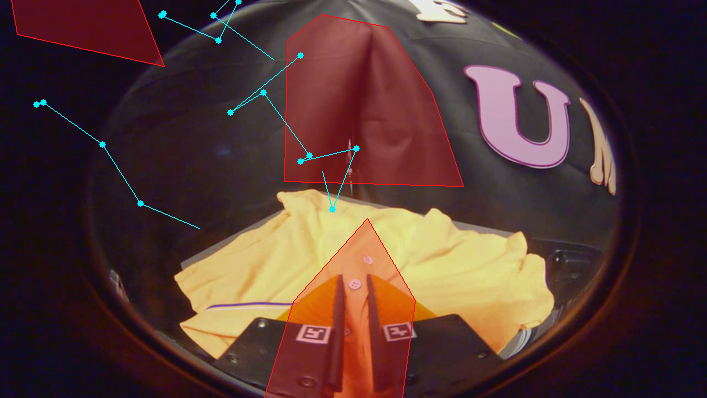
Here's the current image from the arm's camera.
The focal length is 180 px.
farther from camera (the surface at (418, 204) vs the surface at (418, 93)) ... the surface at (418, 204)
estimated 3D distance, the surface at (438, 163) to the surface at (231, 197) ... 0.506 m
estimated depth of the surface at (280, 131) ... 0.306 m
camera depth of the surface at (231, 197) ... 0.287 m
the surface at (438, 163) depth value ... 0.452 m
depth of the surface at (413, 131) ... 0.438 m
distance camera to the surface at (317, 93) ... 0.315 m
